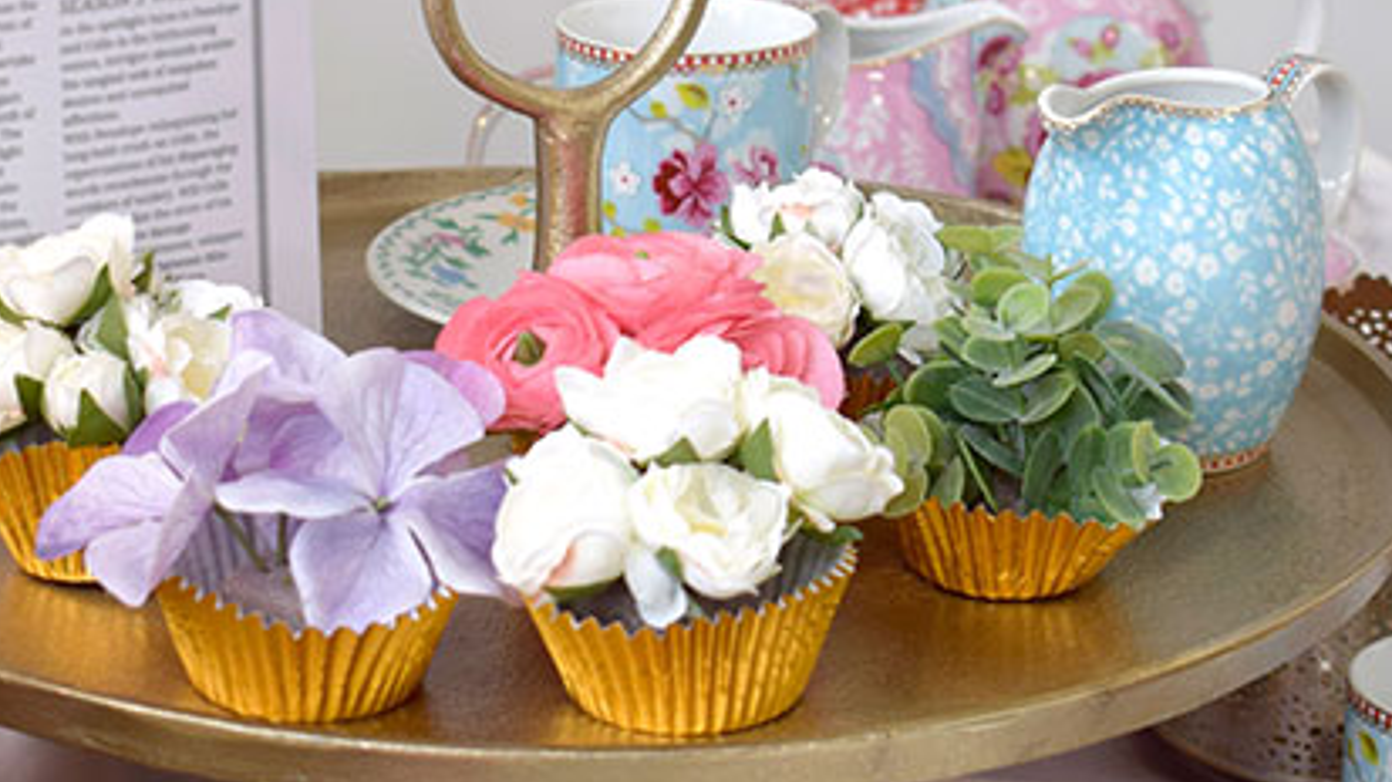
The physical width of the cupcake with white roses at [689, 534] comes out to 3 in.
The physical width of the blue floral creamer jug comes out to 3 in.
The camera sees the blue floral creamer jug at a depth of 42 in.
